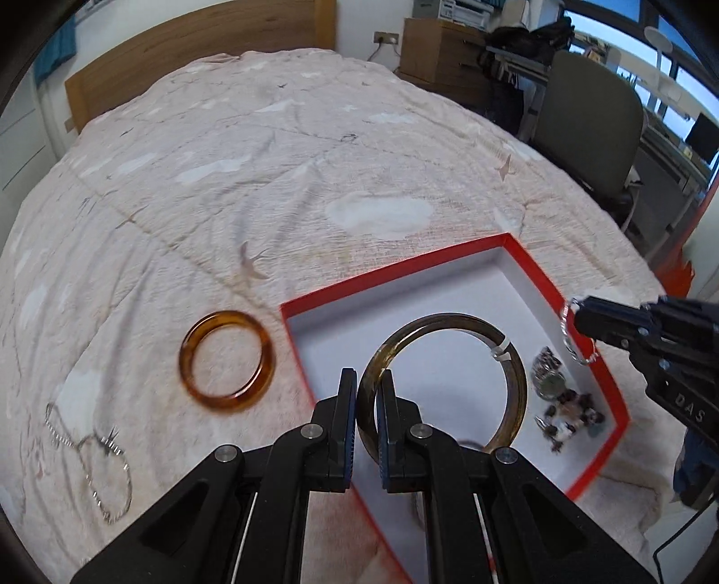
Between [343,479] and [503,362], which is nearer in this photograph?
[343,479]

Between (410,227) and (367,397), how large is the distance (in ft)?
0.65

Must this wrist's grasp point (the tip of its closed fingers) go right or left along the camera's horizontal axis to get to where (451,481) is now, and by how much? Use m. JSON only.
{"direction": "right", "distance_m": 0.021}

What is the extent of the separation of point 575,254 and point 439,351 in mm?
230

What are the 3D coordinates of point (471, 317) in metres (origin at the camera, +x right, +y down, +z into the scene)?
(0.045, 0.005, 0.112)

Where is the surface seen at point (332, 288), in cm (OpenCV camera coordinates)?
(-2.1, -1.1, 17.5)

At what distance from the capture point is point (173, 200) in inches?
11.02

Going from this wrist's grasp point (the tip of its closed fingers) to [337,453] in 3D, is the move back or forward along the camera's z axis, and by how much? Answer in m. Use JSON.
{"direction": "back", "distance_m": 0.058}

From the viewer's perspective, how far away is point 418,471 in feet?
0.22

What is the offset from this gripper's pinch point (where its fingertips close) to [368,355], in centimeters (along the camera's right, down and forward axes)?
(0.2, -0.1, 6.0)

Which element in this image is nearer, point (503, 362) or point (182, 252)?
point (503, 362)

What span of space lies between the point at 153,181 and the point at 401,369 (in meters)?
0.46

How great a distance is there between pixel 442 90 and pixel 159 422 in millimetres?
1732

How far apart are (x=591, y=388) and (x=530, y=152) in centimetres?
42.5

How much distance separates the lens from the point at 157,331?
0.593ft

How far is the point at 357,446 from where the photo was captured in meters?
0.16

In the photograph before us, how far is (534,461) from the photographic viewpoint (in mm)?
153

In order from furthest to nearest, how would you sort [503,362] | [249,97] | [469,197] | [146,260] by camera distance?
[249,97], [469,197], [146,260], [503,362]

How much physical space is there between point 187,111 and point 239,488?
3.045ft

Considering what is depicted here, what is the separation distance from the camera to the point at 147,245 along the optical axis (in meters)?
0.23

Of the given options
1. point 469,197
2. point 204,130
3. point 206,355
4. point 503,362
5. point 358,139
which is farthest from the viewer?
point 204,130

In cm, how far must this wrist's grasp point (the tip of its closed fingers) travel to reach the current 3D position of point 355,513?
9.1

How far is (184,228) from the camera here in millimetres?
248

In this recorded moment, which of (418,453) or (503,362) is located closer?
(418,453)

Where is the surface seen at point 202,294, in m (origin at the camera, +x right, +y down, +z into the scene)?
(-0.137, -0.010, 0.204)

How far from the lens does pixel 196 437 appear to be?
0.14 metres

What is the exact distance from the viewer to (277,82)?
2.023ft
